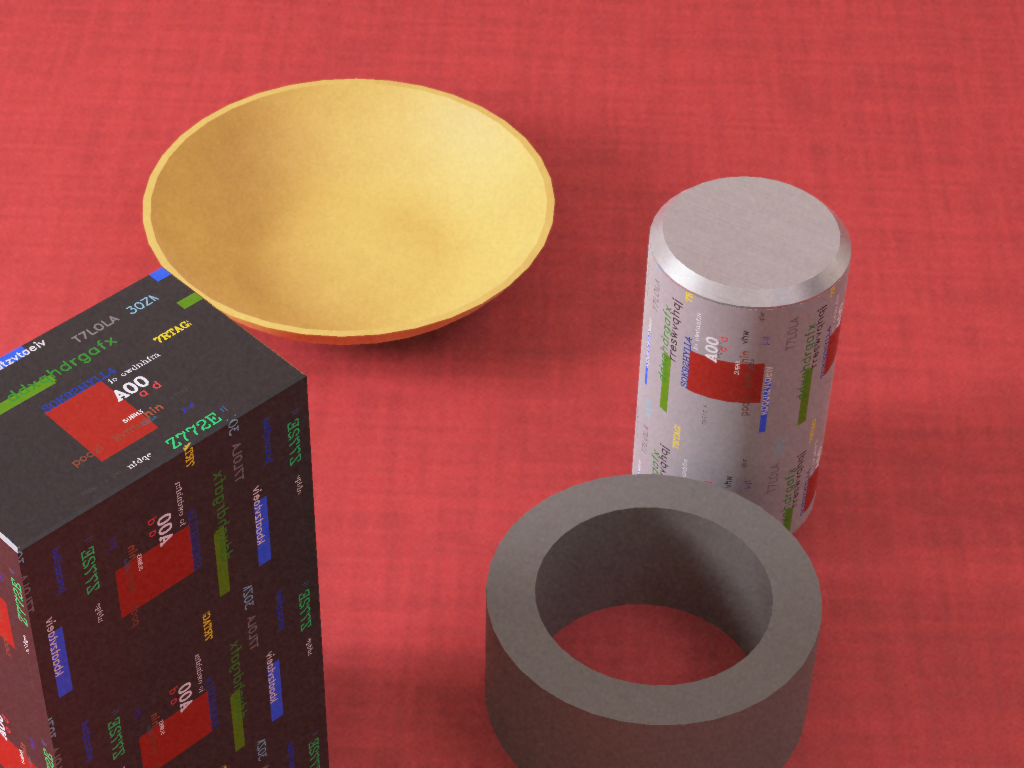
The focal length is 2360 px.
Looking at this photo, what's the depth of the can at [741, 340]?
Answer:
approximately 0.757 m
I'd like the distance from the camera to the bowl at [349, 210].
Answer:
approximately 0.961 m
Please report the distance between the lens and pixel [822, 420].
Answer:
approximately 0.806 m
Which is further into the scene, pixel [988, 109] or pixel [513, 602]?
Answer:
pixel [988, 109]
In this image, is pixel [722, 626] over 0.4 m away from the camera?
Answer:
yes
